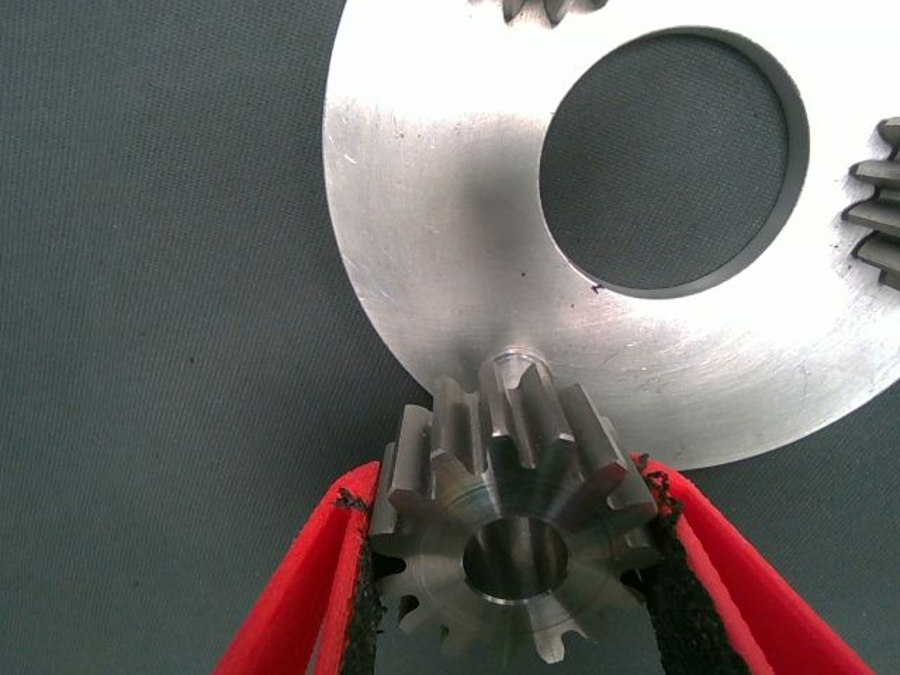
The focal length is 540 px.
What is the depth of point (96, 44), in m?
0.110
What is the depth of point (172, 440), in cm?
14.2
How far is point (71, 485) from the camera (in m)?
0.149
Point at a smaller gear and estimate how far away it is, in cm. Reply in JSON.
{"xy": [513, 542], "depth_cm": 8.2}
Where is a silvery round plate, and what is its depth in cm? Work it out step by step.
Position in the image: (464, 255)
Edge pixels: (336, 234), (868, 234)
Size in the image = 868 - 336 = 532 px
Real size ≈ 10.6 cm
Depth = focal length × real size / size in the image = 540 × 10.6 / 532 = 10.8 cm
